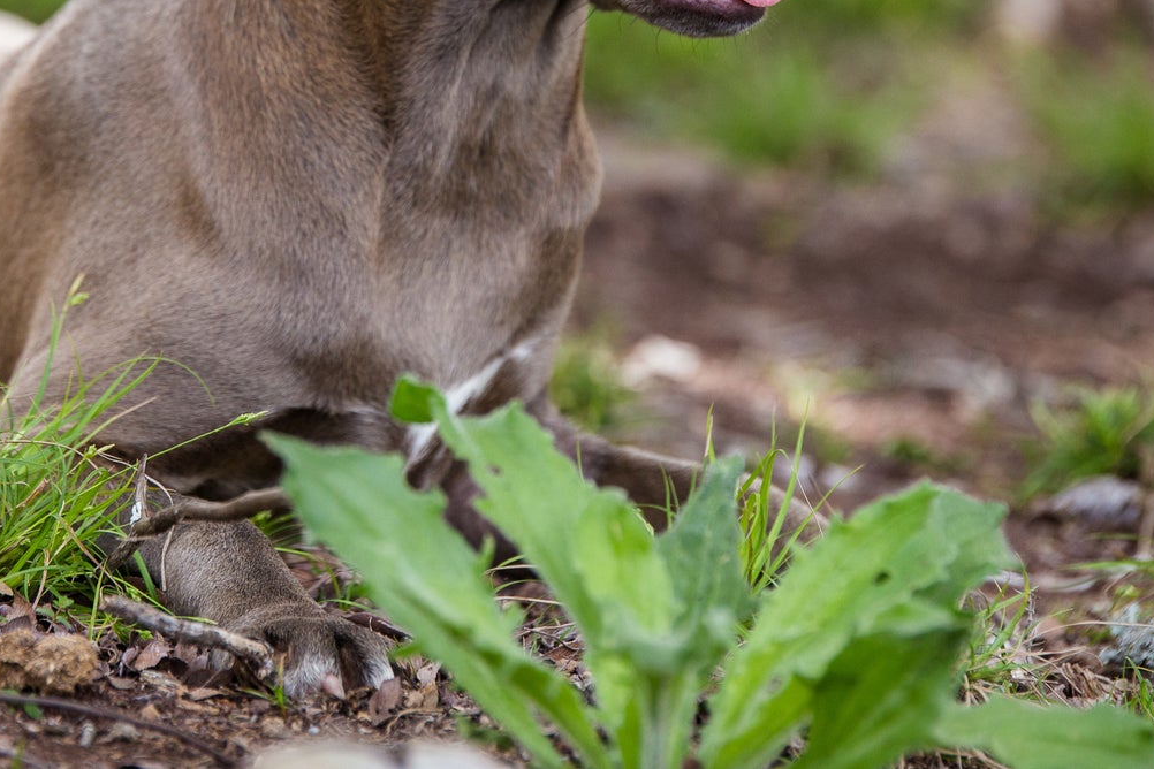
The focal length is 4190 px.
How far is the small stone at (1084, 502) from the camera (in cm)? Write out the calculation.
Edge pixels: (1039, 505), (1139, 522)
Actual span ≈ 17.9 cm
Apparent span = √((1139 - 1039)² + (522 - 505)²) = 101 px
Distance from the camera = focal length × actual span / apparent span = 4190 × 17.9 / 101 = 742.6 cm
